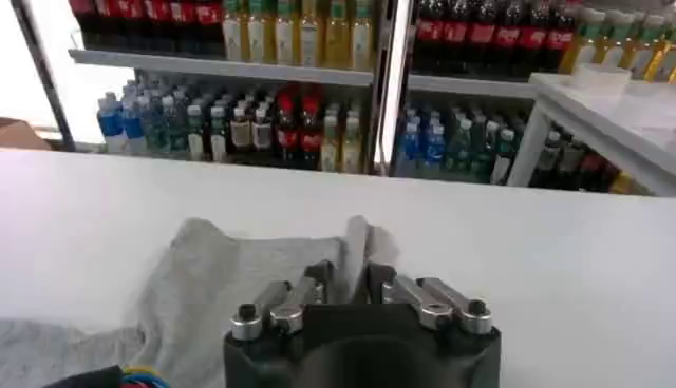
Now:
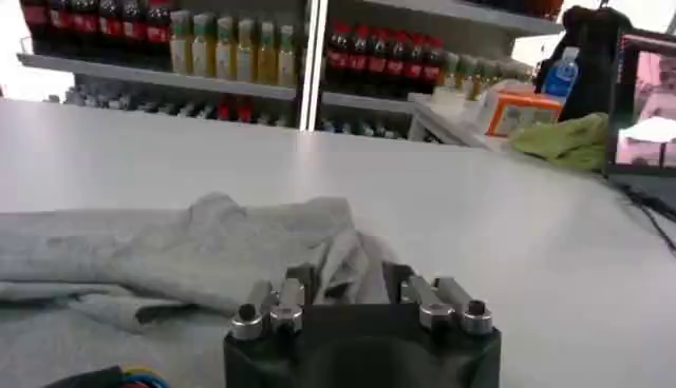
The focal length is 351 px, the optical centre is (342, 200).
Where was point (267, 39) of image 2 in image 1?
[338, 9]
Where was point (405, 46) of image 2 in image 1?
[524, 6]
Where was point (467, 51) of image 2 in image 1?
[605, 3]
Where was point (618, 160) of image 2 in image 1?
out of view
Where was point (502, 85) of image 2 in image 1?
out of view
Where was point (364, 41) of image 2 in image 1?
[466, 3]
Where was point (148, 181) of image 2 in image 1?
out of view
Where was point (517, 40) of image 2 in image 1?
out of view
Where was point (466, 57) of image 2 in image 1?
[615, 13]
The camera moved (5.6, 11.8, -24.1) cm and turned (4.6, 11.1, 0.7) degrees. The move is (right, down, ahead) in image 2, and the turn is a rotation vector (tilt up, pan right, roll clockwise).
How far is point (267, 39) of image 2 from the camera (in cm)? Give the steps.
Same point in image 1: (338, 9)
Lens distortion: small
Corrected for the turn = (338, 9) rotated by (-4.6, -11.1, -0.7) degrees = (268, 41)
Parallax in y = 41 - 39 = 2 px, too small to triangulate
Depth ≈ 119.6 cm
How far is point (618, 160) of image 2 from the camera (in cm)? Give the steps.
Same point in image 1: out of view, so can't triangulate
Depth ≈ 57.4 cm
